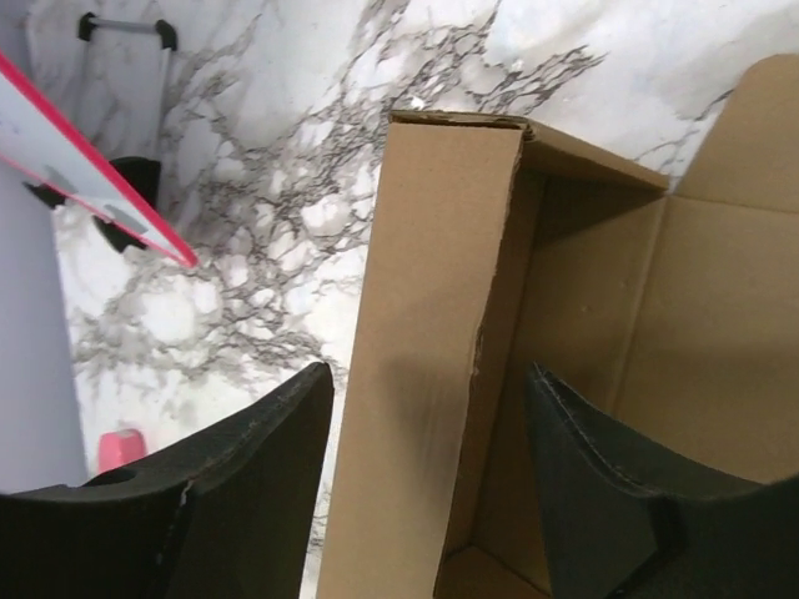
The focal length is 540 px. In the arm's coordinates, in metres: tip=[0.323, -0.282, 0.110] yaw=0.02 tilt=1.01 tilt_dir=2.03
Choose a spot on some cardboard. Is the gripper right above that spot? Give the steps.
Cardboard: pixel (747, 306)
Spot straight below the gripper: (426, 374)
Error right in the image ≈ 0.070 m
Error up in the image ≈ 0.019 m
Image right, in the arm's axes = (cos(yaw), sin(yaw)) = (cos(0.02), sin(0.02)) = (1.000, 0.020)
Image up, in the arm's axes = (-sin(yaw), cos(yaw)) = (-0.020, 1.000)
Move = error right × image right + error up × image up = 0.070 × (1.000, 0.020) + 0.019 × (-0.020, 1.000) = (0.070, 0.020) m
Goal = tip + move = (0.323, -0.282) + (0.070, 0.020) = (0.393, -0.262) m
Distance to move = √(0.070² + 0.020²) = 0.073 m
Lined up (within 0.02 m)? 0.073 ≥ 0.02, so no
